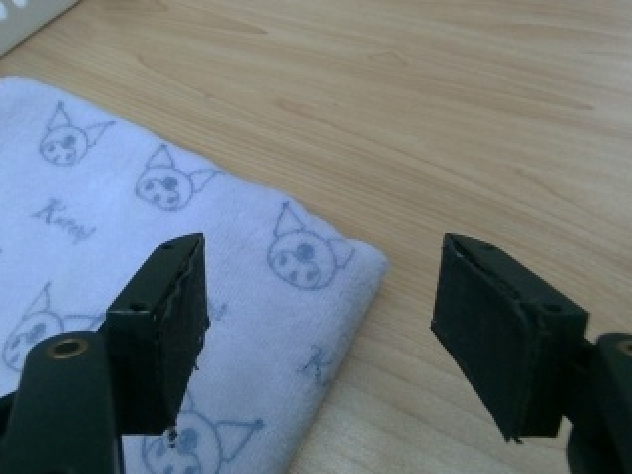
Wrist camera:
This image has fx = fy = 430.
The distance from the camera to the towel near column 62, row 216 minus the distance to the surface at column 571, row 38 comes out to -4.2 in.
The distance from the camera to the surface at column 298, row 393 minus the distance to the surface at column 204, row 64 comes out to -4.7 in.
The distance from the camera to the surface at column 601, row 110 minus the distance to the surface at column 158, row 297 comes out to 5.7 in.
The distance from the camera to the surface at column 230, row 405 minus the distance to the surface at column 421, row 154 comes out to -3.4 in.
